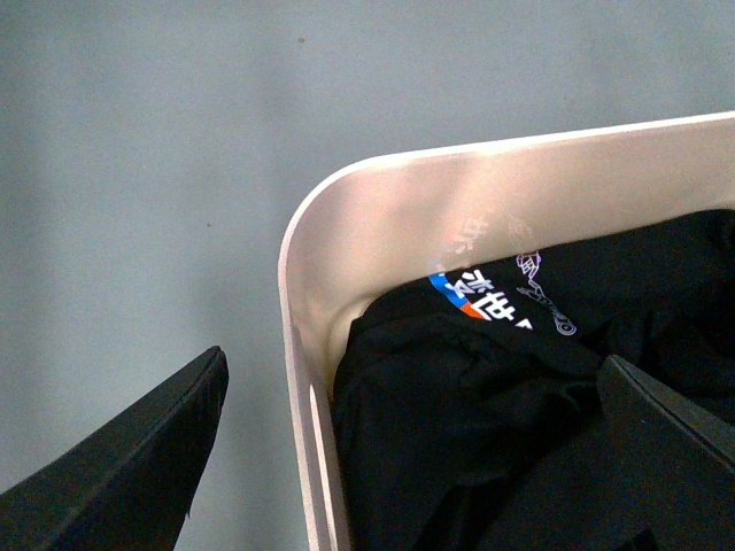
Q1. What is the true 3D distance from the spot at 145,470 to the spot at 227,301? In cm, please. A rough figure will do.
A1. 36 centimetres.

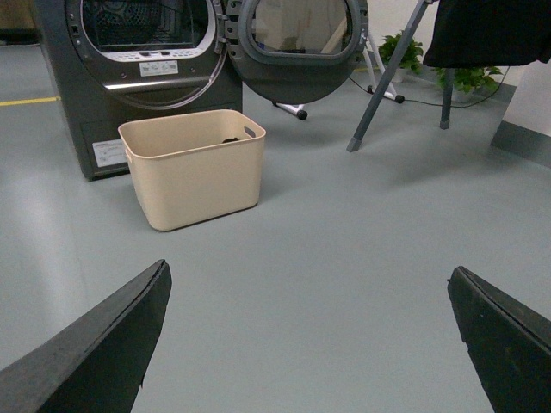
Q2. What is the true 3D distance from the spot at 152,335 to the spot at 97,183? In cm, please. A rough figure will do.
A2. 120 centimetres.

